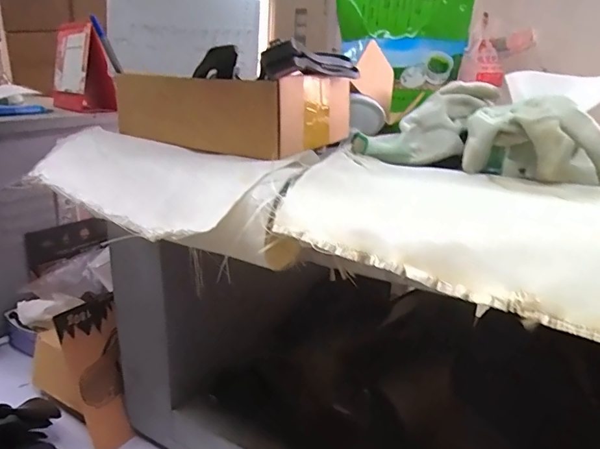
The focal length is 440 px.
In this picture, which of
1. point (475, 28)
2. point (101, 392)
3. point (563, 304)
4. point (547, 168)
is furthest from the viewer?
point (475, 28)

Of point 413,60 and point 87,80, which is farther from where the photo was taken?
point 87,80

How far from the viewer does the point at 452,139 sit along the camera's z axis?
453 mm

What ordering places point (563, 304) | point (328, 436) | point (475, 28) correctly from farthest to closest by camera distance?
point (475, 28), point (328, 436), point (563, 304)

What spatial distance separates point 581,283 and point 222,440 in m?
0.462

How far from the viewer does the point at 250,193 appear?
1.211 ft

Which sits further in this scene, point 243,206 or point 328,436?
point 328,436

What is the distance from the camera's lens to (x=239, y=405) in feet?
1.886

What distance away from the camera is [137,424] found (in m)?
0.638

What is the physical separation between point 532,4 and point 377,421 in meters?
2.036

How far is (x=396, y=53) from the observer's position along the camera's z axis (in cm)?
73.2

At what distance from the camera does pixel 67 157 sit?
47.9cm

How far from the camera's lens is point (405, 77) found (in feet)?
2.432

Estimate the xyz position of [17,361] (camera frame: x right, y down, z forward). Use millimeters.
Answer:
(-553, 269, 862)

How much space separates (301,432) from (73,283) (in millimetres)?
574

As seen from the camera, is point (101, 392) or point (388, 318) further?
point (388, 318)

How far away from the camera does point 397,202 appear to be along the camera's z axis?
343mm

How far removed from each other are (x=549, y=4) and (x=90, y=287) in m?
2.122

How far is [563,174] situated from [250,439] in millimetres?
451

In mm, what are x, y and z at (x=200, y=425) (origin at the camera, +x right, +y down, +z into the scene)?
(-130, 262, 571)

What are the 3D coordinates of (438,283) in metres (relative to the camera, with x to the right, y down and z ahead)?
(0.090, 0.038, 0.285)

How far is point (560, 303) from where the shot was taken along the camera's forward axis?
253 mm

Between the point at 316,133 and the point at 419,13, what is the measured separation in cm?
37.3
